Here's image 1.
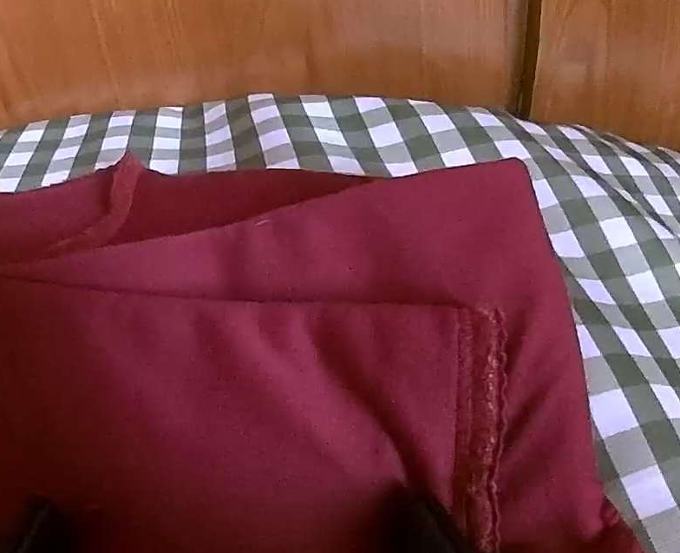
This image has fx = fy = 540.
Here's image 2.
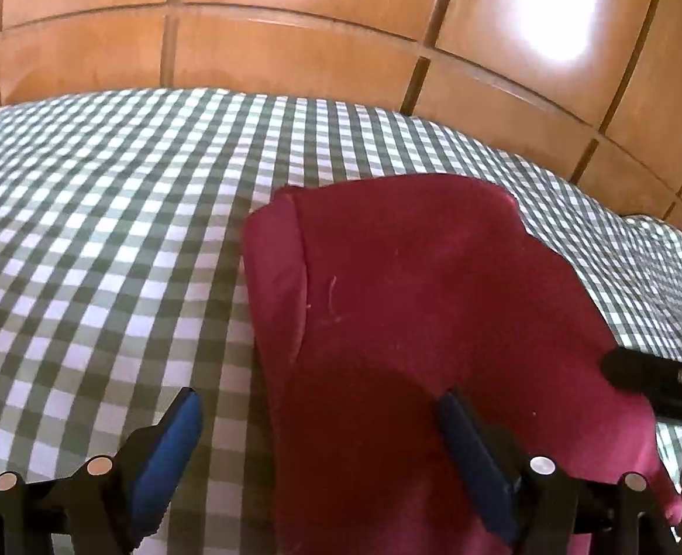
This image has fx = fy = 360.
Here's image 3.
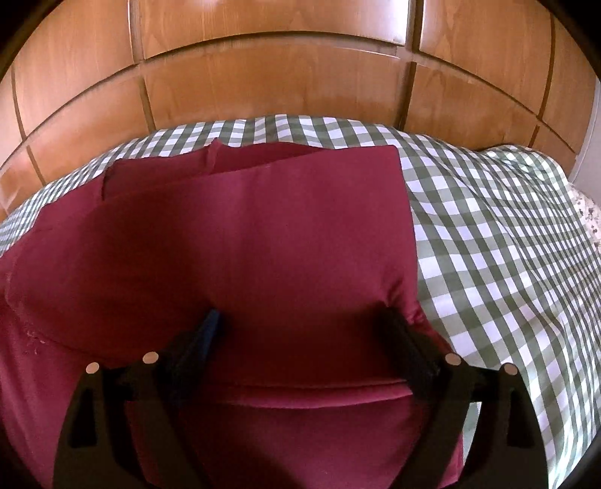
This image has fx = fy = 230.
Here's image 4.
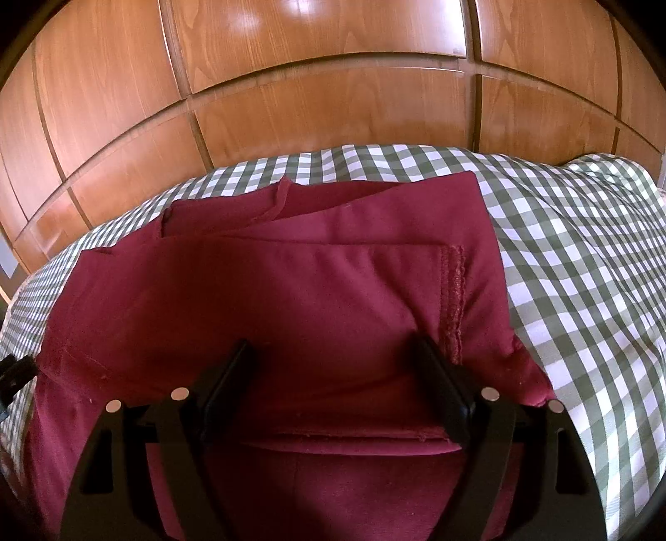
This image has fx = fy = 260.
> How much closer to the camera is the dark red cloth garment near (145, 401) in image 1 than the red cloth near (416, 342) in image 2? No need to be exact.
3 cm
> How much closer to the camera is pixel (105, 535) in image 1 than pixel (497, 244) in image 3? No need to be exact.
5 cm
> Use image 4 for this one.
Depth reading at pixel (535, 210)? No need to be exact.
17 cm
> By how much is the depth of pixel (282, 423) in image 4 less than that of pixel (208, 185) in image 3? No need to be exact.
4 cm
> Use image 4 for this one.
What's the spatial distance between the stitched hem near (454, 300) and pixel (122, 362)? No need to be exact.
20 cm
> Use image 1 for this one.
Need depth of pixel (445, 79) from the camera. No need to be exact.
35 cm
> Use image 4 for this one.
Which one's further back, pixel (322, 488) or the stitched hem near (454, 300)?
the stitched hem near (454, 300)
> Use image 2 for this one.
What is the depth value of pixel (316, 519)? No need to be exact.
10 cm
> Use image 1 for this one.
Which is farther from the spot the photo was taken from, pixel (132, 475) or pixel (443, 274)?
pixel (443, 274)
